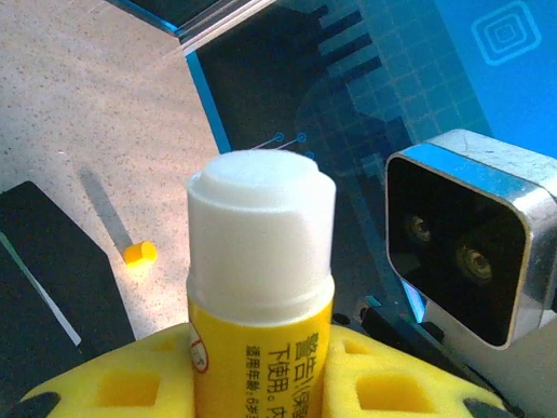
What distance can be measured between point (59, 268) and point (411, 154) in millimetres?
338

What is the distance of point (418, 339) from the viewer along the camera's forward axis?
0.455 ft

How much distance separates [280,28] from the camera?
0.755 metres

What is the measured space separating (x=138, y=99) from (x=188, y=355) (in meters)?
0.546

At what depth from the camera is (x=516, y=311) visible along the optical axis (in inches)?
3.85

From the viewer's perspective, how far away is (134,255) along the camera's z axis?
43.1 centimetres

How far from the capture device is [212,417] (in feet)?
0.231

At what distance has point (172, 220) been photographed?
53.3 centimetres

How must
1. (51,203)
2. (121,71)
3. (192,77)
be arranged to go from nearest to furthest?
(51,203) → (121,71) → (192,77)

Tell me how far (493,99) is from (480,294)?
0.631m

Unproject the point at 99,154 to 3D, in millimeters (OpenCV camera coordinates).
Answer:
(-199, -60, 454)

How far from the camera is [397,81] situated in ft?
2.270

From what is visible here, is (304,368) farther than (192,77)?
No

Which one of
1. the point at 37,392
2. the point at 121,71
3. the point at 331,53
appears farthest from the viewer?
the point at 331,53

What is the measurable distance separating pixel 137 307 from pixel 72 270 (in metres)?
0.089

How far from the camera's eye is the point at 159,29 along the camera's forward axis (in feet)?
2.265

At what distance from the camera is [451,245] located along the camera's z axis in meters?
0.110

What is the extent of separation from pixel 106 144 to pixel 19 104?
0.106 meters

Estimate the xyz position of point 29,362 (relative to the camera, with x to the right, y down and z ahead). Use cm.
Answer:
(-18.6, 11.5, 30.5)

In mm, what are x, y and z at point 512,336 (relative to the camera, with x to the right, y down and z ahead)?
(55, 30, 102)

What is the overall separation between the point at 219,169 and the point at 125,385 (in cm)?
4.2

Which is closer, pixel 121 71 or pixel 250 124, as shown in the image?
pixel 121 71

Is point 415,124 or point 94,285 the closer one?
point 94,285
